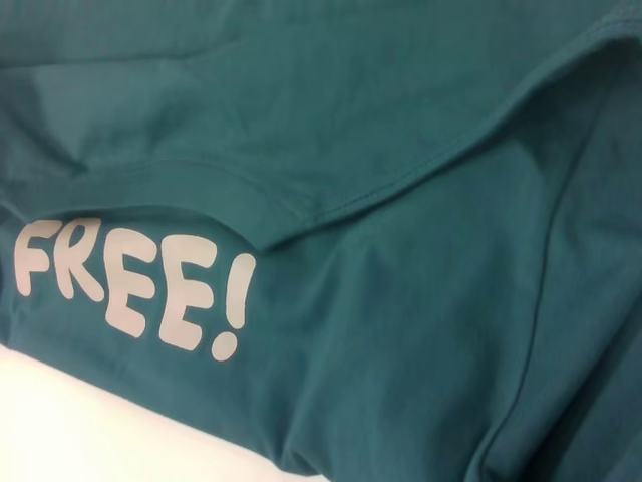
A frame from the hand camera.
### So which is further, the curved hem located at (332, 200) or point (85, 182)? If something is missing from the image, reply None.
Point (85, 182)

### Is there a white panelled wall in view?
No

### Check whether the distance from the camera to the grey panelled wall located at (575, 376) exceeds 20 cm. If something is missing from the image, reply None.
None

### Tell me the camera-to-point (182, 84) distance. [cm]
Approx. 31.6 cm

